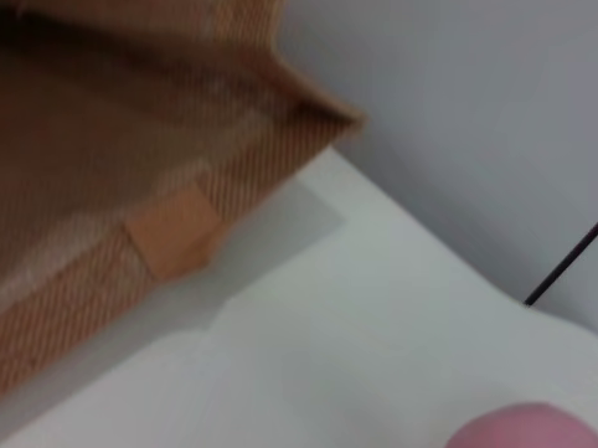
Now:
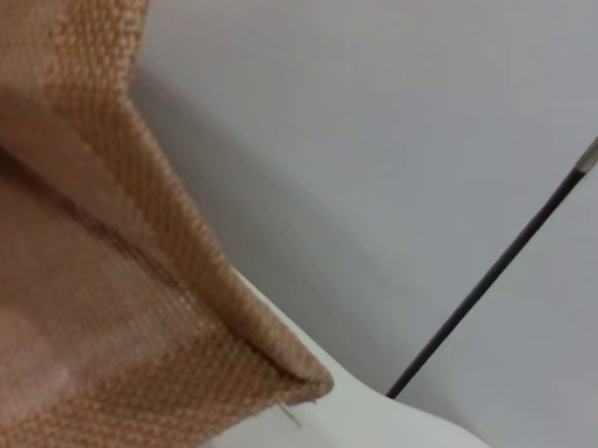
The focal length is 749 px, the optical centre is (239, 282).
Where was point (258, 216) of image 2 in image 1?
[410, 164]
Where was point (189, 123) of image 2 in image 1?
[351, 87]
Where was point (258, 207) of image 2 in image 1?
[410, 157]
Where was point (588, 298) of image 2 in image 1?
out of view
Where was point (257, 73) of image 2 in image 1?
[415, 49]
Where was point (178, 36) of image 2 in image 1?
[345, 16]
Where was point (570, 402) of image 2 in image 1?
out of view
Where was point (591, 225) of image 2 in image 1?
out of view
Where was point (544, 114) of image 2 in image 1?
out of view
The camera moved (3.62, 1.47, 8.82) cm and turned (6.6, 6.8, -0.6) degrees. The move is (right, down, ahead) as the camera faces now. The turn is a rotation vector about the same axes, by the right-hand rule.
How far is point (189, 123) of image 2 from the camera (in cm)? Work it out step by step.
Same point in image 1: (351, 87)
Lens distortion: small
With the camera's turn undone = (351, 87) rotated by (-6.6, -6.8, 0.6) degrees = (261, 179)
Shift in x = 261 − 189 = 72 px
Pixels from centre = 261 − 239 = 22 px
Depth = (focal length × move right − pixels from centre × move ahead) ÷ shift = (749 × 3.62 − 22 × 8.82) ÷ 72 = (2711.38 − 194.04) ÷ 72 = 2517.34 ÷ 72 = 35.0 cm
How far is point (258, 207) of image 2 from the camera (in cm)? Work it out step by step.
Same point in image 1: (410, 157)
Lens distortion: small
With the camera's turn undone = (410, 157) rotated by (-6.6, -6.8, 0.6) degrees = (318, 247)
Shift in x = 318 − 258 = 60 px
Pixels from centre = 318 − 239 = 79 px
Depth = (focal length × move right − pixels from centre × move ahead) ÷ shift = (749 × 3.62 − 79 × 8.82) ÷ 60 = (2711.38 − 696.78) ÷ 60 = 2014.6 ÷ 60 = 33.6 cm
